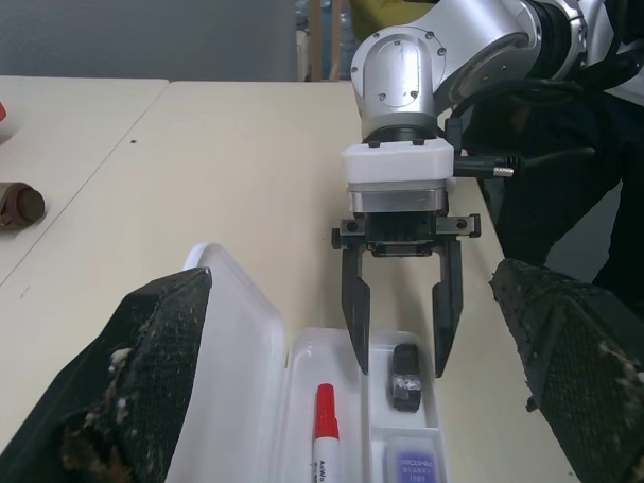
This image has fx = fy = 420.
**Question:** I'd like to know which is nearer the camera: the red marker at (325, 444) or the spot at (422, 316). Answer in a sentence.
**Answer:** Comparing the red marker at (325, 444) with the spot at (422, 316), the nearer to the camera is the red marker at (325, 444).

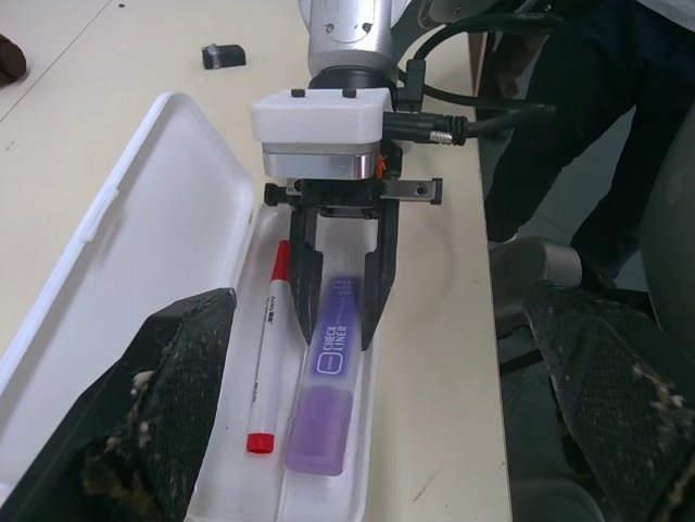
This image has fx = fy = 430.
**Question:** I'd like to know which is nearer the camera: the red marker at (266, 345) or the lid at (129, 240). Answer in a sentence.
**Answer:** Comparing the red marker at (266, 345) with the lid at (129, 240), the nearer to the camera is the lid.

